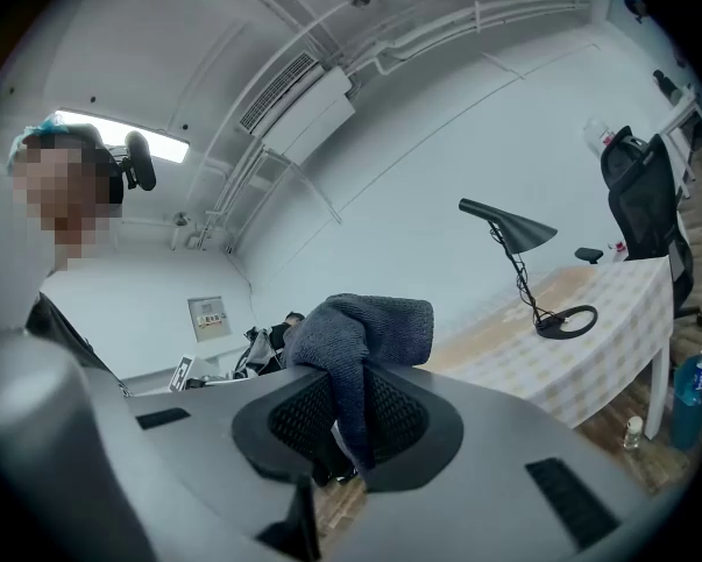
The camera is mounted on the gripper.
- What's the distance from my viewpoint to the lamp seen at (510, 228)?
[a] 0.14 m [b] 0.38 m [c] 0.23 m [d] 0.08 m
- [b] 0.38 m
- What is the depth value of pixel (363, 285)?
[a] 0.95 m [b] 1.61 m
- [b] 1.61 m
- Find the distance between pixel (477, 336) and the camera.
[a] 6.75 m [b] 1.50 m [c] 0.71 m [d] 3.19 m
- [c] 0.71 m
- Tell me the distance from the camera to pixel (306, 300).
[a] 0.64 m [b] 1.12 m [c] 3.37 m [d] 1.94 m
- [d] 1.94 m
- which is nearer, pixel (260, 142) or pixel (259, 296)
[a] pixel (259, 296) [b] pixel (260, 142)
- [b] pixel (260, 142)
- Could you estimate how far pixel (395, 133) is from the camera?
[a] 1.38 m [b] 2.95 m [c] 0.30 m [d] 0.65 m
- [a] 1.38 m
